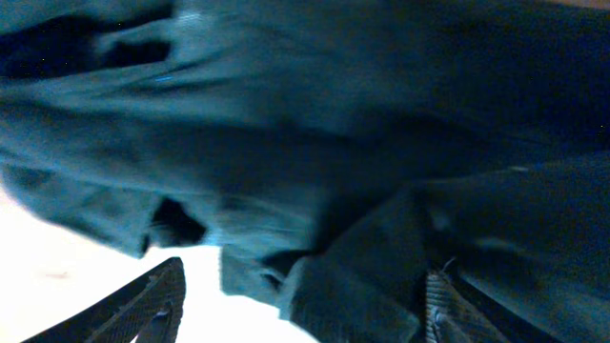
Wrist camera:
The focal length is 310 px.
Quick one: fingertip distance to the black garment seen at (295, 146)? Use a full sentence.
The distance from the fingertips to the black garment seen at (295, 146) is 52 mm.
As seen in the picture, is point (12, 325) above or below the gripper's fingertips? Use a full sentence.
Point (12, 325) appears below the gripper's fingertips in the picture.
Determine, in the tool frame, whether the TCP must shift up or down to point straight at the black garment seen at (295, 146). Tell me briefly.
Go up.
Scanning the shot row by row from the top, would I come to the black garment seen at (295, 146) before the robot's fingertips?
Yes.
